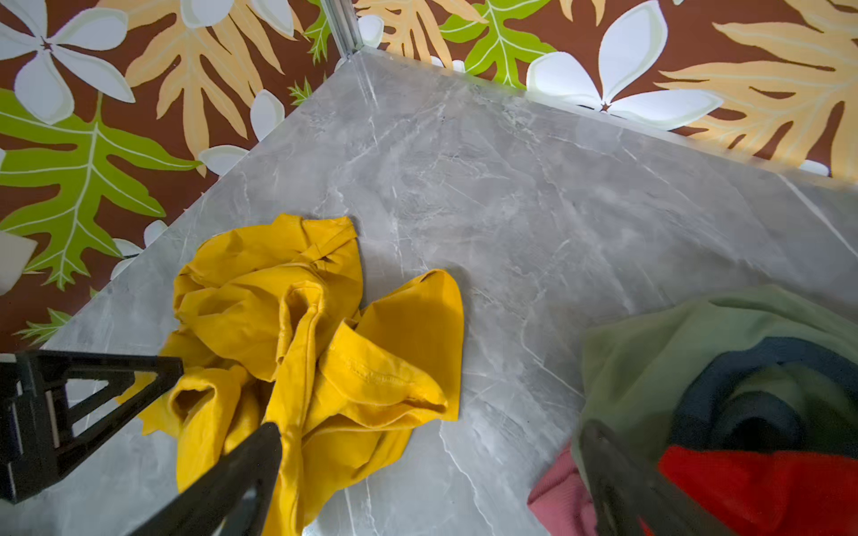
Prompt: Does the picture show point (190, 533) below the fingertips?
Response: yes

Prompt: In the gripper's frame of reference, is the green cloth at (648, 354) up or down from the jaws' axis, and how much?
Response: down: 4.5 centimeters

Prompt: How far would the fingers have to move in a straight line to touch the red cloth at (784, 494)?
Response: 16.8 centimeters

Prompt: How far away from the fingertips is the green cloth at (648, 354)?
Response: 17.0 centimeters

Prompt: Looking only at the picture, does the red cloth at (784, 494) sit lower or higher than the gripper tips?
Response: lower

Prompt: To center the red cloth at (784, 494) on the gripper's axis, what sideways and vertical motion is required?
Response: right: 15.8 centimeters; down: 5.6 centimeters

